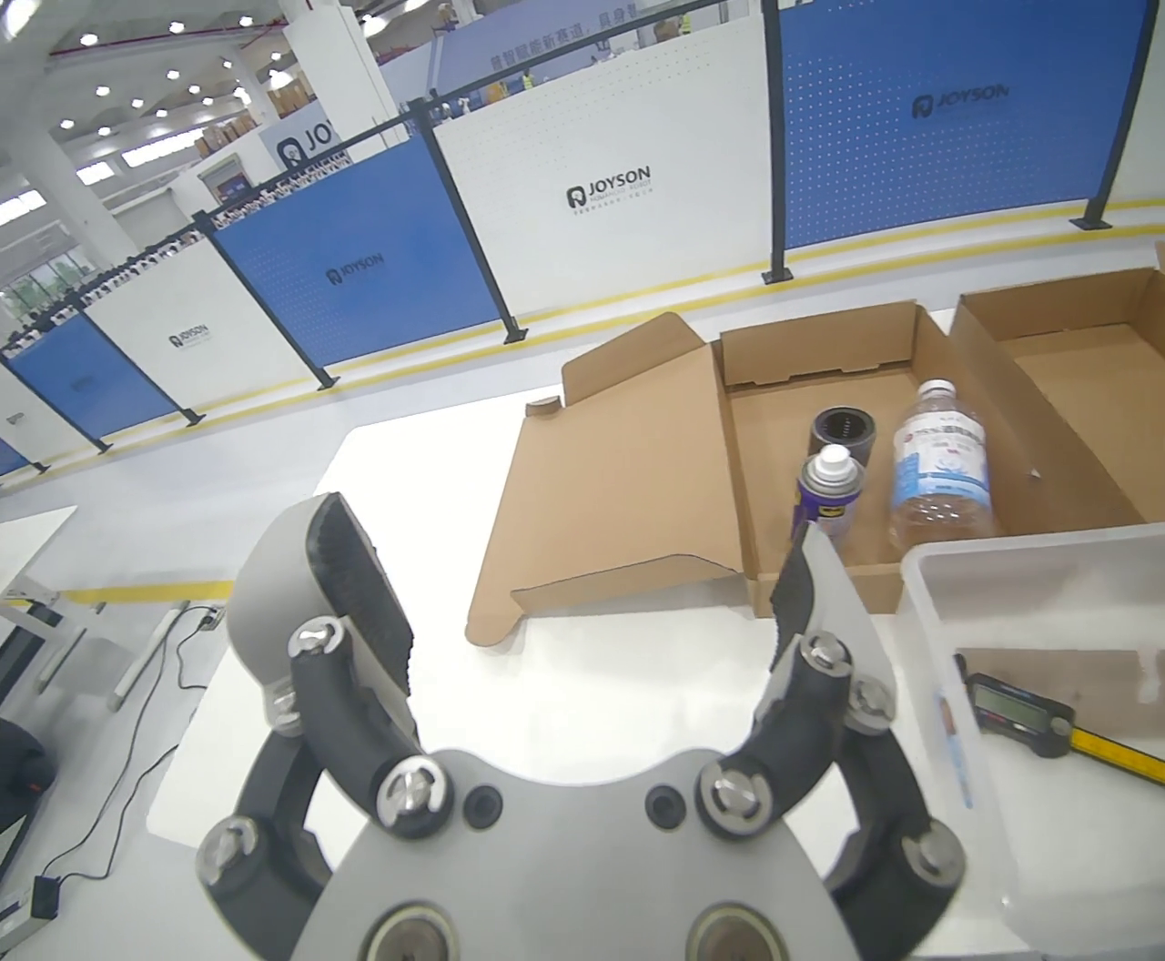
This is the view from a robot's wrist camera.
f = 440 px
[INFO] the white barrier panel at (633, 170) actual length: 144.4 cm
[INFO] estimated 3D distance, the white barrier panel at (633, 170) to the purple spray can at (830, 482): 229.0 cm
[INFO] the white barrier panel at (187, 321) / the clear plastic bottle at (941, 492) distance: 417.9 cm
